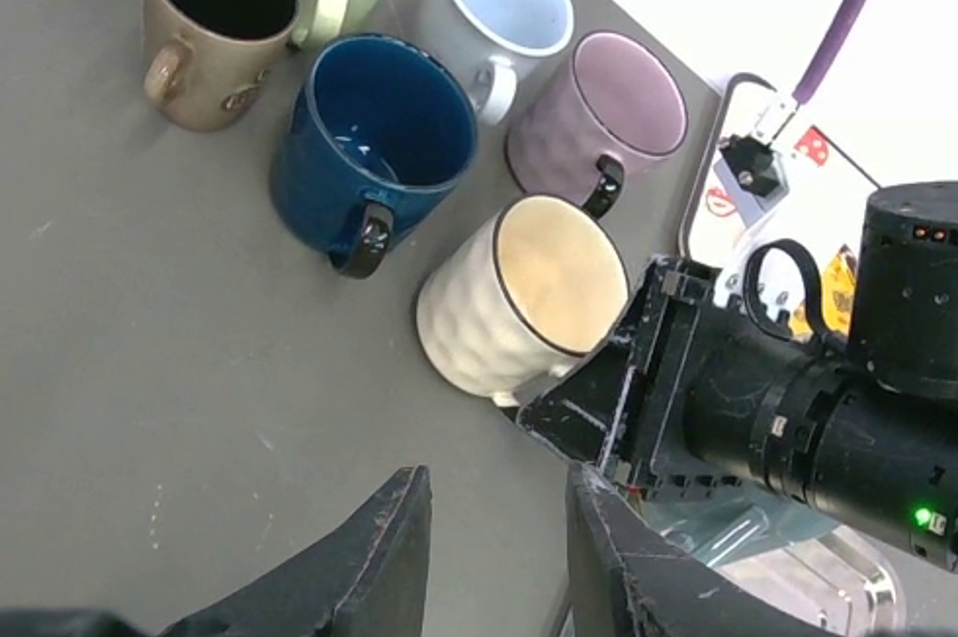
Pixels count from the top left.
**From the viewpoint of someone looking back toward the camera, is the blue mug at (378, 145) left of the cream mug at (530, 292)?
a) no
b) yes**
a

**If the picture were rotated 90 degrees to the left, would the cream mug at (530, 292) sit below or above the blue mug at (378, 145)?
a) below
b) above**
b

